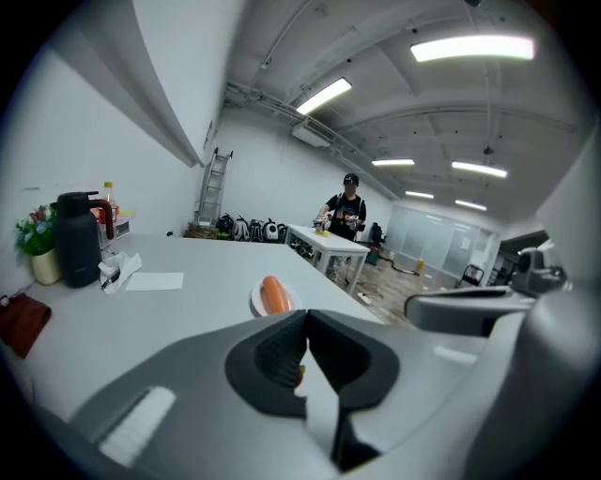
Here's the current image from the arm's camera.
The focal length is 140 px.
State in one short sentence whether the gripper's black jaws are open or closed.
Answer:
The gripper's jaws are slightly open.
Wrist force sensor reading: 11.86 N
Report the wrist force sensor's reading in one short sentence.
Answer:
The wrist force sensor reads 11.86 N.
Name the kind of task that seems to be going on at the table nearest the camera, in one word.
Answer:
Manipulation
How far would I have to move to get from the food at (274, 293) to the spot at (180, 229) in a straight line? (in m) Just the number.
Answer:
2.19
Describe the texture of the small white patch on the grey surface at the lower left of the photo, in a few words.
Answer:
Ridged, with fine parallel lines
